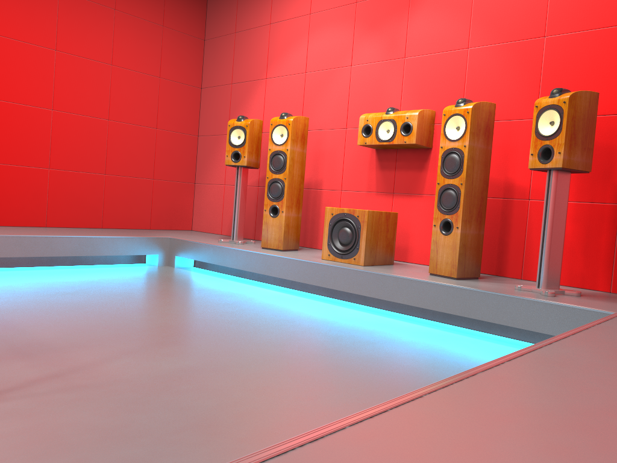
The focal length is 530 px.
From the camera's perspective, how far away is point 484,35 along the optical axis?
3534 millimetres

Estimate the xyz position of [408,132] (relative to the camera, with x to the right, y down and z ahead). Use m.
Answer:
(0.70, -0.69, 3.73)

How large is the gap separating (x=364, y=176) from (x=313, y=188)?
0.53 metres

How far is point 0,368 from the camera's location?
5.74 ft

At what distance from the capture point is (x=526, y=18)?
11.0 feet

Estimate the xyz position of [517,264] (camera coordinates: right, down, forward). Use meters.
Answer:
(1.31, 0.21, 3.36)

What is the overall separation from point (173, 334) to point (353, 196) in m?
2.25

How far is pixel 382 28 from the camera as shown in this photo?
408 cm

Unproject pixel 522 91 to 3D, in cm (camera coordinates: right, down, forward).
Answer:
(134, -88, 336)

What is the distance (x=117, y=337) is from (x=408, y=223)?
233cm

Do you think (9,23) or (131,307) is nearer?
(131,307)

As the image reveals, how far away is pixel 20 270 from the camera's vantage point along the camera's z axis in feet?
12.3

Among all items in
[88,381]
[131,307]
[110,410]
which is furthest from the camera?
[131,307]

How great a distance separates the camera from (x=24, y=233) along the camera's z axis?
154 inches

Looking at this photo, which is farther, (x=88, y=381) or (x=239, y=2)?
(x=239, y=2)

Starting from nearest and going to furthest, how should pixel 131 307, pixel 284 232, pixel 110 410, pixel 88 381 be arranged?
pixel 110 410, pixel 88 381, pixel 131 307, pixel 284 232

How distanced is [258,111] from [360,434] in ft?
14.6

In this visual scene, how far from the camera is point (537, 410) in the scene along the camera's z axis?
3.35 feet

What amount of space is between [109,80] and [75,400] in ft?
13.1

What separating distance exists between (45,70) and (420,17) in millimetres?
3074

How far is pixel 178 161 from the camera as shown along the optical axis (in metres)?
5.50

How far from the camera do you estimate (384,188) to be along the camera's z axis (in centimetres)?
405

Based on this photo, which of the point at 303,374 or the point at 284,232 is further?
the point at 284,232
